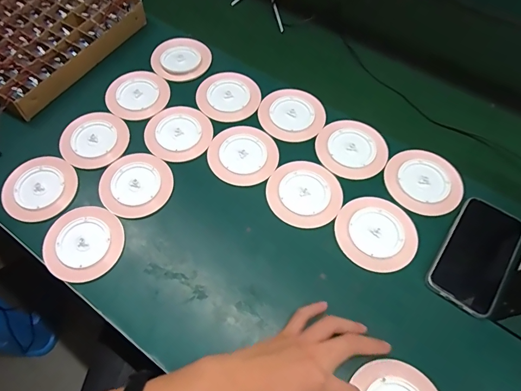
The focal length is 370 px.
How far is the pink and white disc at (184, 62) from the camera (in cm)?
62.2
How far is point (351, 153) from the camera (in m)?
0.527
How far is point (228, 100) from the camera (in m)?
0.583
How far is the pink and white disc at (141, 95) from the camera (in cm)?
59.3
